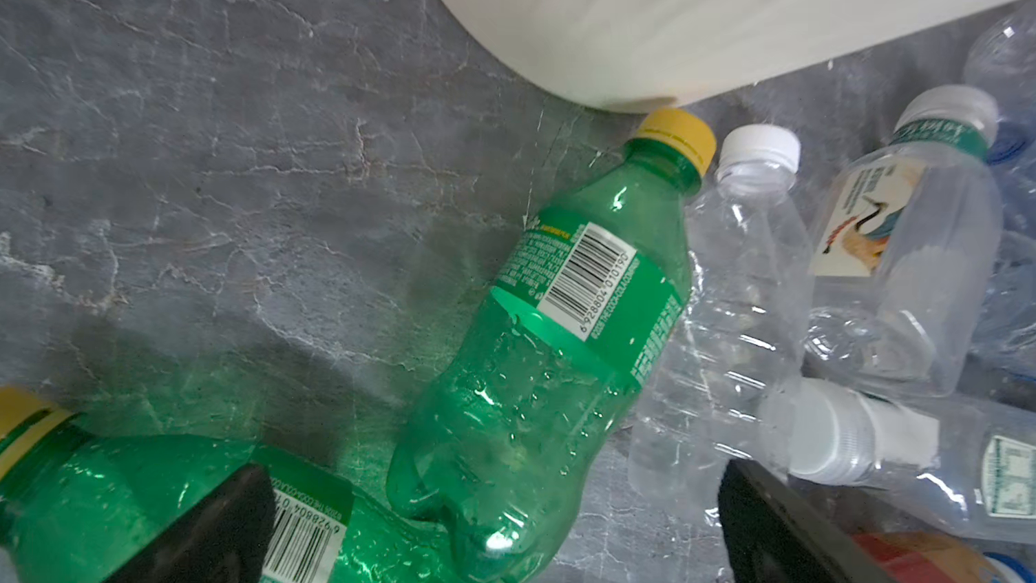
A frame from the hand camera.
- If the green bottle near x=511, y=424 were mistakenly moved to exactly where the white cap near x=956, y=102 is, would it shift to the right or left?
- Right
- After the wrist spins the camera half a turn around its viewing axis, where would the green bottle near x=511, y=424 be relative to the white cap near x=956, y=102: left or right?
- Right
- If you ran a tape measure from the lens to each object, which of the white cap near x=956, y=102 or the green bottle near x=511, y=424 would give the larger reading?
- The white cap
